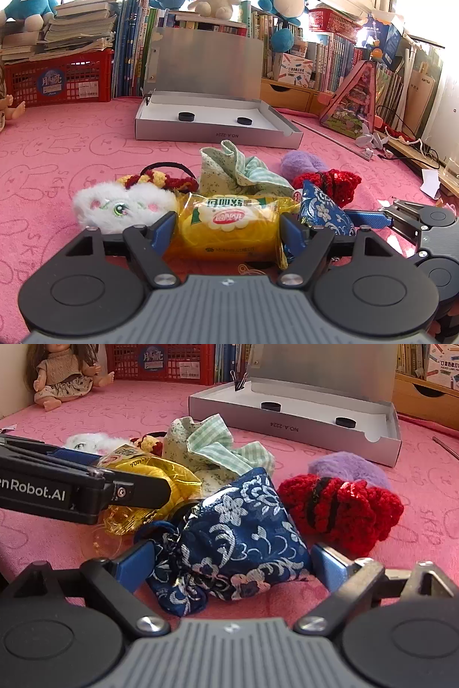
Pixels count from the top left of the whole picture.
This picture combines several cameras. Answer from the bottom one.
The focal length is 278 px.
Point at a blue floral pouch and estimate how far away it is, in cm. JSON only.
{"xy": [240, 539], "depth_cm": 14.0}
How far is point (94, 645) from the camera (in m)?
0.045
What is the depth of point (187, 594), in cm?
12.6
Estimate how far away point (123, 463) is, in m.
0.170
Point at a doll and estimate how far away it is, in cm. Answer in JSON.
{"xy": [61, 360], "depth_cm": 53.3}
